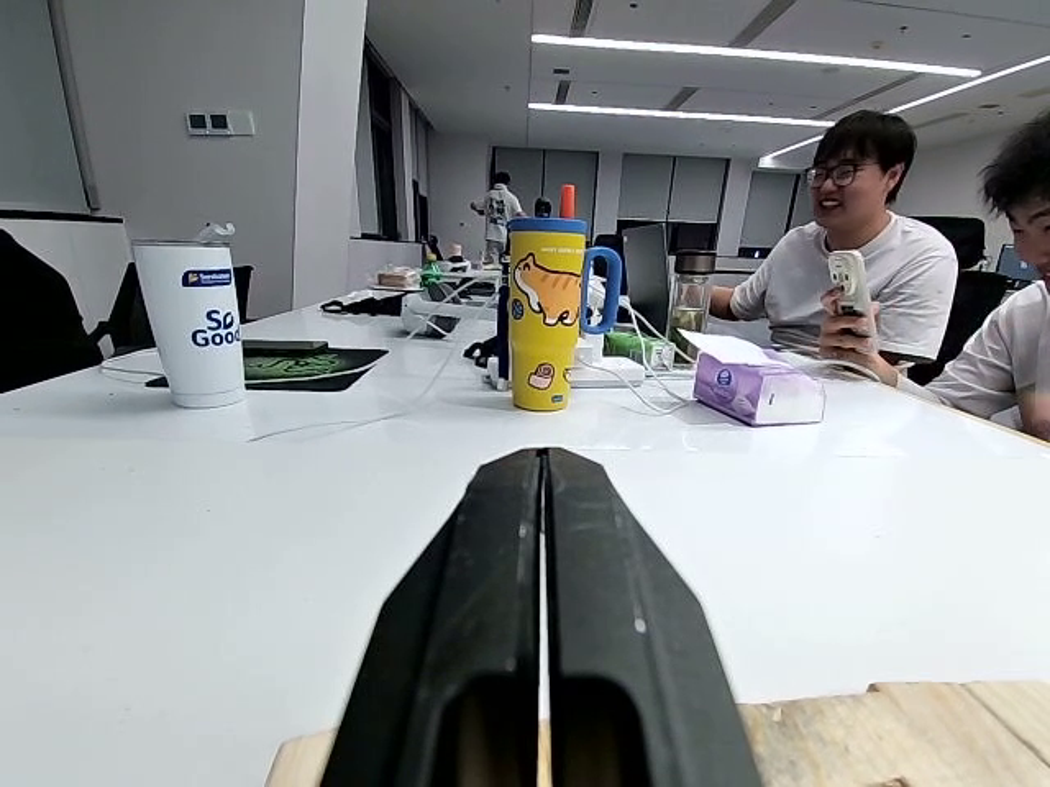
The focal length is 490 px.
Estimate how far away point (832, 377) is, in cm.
81.0
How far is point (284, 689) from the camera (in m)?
0.195
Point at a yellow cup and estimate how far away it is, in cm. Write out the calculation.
Pixel: (548, 258)
Endpoints: (565, 220), (565, 405)
Apparent size = 405 - 220 = 185 px
True size ~ 19.9 cm
Depth = focal length * true size / apparent size = 490 * 19.9 / 185 = 52.7 cm
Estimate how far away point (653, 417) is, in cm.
56.5
